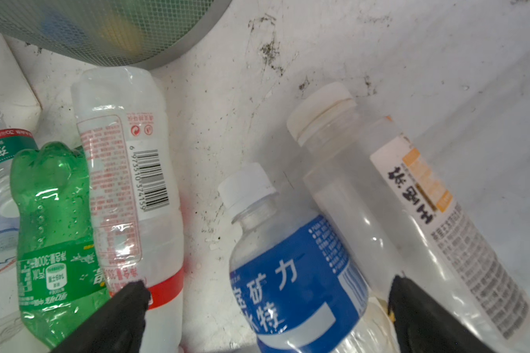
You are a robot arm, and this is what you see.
Reading this photo left to right like a line of text, which comes first, the blue-labelled bottle at (326, 340) or the green bottle at (63, 291)?

the green bottle

If the wrist camera were remounted upside down, on which side of the gripper would the green bottle at (63, 291) show up in its photos, left or right?

right

